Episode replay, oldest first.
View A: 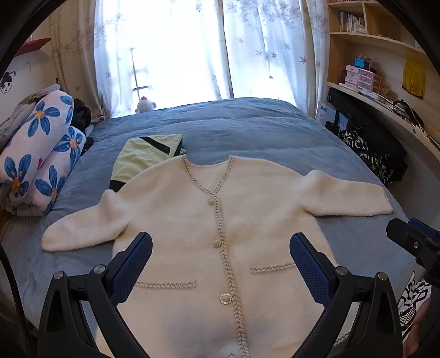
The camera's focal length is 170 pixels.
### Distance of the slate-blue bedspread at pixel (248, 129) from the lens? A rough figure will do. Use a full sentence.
The photo places the slate-blue bedspread at pixel (248, 129) at a depth of 790 mm.

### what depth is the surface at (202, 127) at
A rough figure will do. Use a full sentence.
The surface at (202, 127) has a depth from the camera of 821 mm.

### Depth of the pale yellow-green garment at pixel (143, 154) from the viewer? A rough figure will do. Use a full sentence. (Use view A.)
Relative to the camera, the pale yellow-green garment at pixel (143, 154) sits at a depth of 609 mm.

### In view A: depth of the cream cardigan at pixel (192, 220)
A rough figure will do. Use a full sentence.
The cream cardigan at pixel (192, 220) sits 425 mm from the camera.

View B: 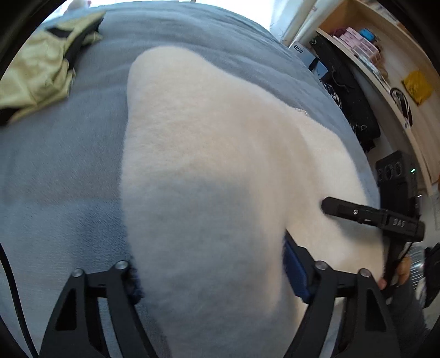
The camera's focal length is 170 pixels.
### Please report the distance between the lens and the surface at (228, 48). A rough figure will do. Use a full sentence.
The range from the camera to the surface at (228, 48) is 337 mm.

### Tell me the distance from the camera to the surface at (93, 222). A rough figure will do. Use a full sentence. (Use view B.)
The surface at (93, 222) has a depth from the camera of 113 mm.

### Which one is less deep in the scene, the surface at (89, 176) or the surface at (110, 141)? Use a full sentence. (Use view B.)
In the comparison between the surface at (89, 176) and the surface at (110, 141), the closer to the camera is the surface at (89, 176).

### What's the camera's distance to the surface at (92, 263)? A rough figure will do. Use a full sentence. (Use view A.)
The distance between the lens and the surface at (92, 263) is 324 mm.

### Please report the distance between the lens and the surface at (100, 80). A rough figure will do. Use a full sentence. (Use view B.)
The surface at (100, 80) lies at roughly 167 mm from the camera.

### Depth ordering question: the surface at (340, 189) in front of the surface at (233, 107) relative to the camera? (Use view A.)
Yes

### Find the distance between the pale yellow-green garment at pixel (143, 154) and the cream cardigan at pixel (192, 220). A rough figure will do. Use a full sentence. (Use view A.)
The distance separating the pale yellow-green garment at pixel (143, 154) and the cream cardigan at pixel (192, 220) is roughly 363 mm.

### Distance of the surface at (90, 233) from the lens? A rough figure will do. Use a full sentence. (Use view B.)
Seen from the camera, the surface at (90, 233) lies at a depth of 109 mm.

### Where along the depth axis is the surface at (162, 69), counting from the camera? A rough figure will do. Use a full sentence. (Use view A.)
Seen from the camera, the surface at (162, 69) lies at a depth of 1043 mm.

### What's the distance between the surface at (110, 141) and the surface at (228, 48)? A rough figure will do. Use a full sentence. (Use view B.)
The actual distance between the surface at (110, 141) and the surface at (228, 48) is close to 397 mm.

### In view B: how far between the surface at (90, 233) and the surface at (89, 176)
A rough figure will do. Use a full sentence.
The distance of the surface at (90, 233) from the surface at (89, 176) is about 55 mm.

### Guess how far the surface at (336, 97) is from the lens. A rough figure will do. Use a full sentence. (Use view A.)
The estimated depth of the surface at (336, 97) from the camera is 897 mm.

